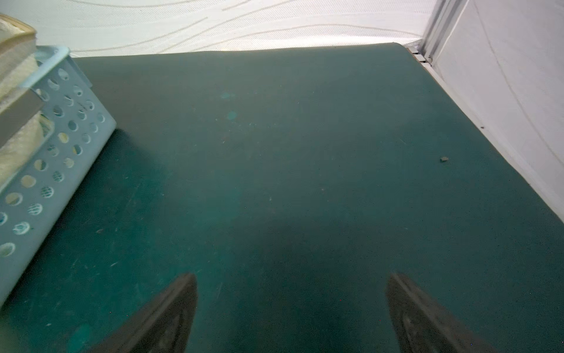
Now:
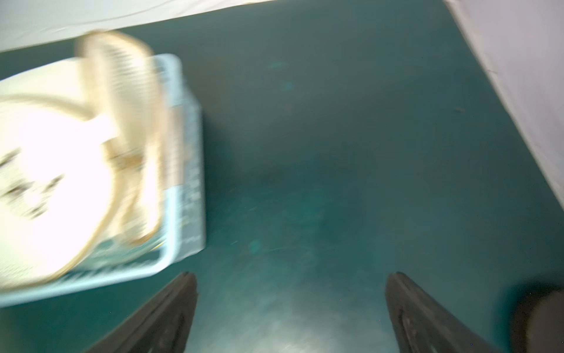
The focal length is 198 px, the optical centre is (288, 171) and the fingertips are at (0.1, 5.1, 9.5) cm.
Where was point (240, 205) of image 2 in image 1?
[98, 256]
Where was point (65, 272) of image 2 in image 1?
out of view
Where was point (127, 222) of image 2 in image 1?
out of view
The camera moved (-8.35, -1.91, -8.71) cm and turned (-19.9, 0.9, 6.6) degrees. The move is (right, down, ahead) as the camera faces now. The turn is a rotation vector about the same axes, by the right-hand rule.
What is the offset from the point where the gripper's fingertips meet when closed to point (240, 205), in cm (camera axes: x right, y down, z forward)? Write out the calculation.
Same point in image 1: (98, 256)
Lens distortion: small
With the camera's turn undone = (98, 256) rotated by (19.9, -0.9, -6.6) degrees = (117, 202)
Disparity in x = 117 - 240 = -123 px
Pixels from centre = 117 - 288 = -171 px
Depth = (focal length × move right - pixels from centre × move ahead) / disparity = (198 × (-8.35) - (-171) × (-8.71)) / (-123) = (-1653.3 - 1489.41) / (-123) = -3142.71 / (-123) = 25.6 cm
Right of the camera ≈ -6.3 cm
Down from the camera ≈ 4.1 cm
Offset = (right, down, depth) - fingertips = (-6.3, 4.1, 25.6) - (0.1, 5.1, 9.5) = (-6.4, -1.0, 16.1) cm
Would closing now pinch that exact spot? no
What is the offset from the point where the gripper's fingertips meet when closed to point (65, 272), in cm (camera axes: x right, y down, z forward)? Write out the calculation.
Same point in image 1: out of view, so can't triangulate
Depth ≈ 17.8 cm
Right of the camera ≈ -20.2 cm
Down from the camera ≈ 8.4 cm
Offset = (right, down, depth) - fingertips = (-20.2, 8.4, 17.8) - (0.1, 5.1, 9.5) = (-20.3, 3.3, 8.3) cm
Would closing now pinch that exact spot? no
